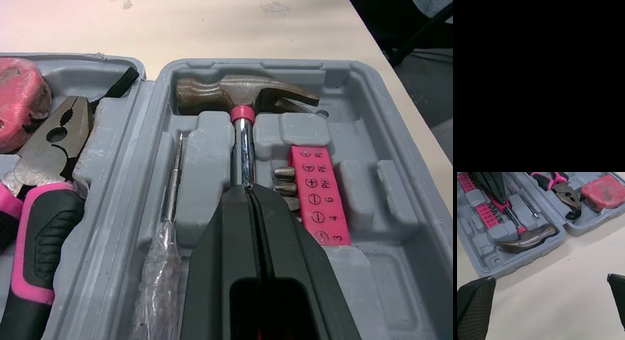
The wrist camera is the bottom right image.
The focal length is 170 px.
What's the grasp width for the pink tape measure located at column 604, row 191?
a. 61mm
b. 185mm
c. 106mm
d. 322mm
a

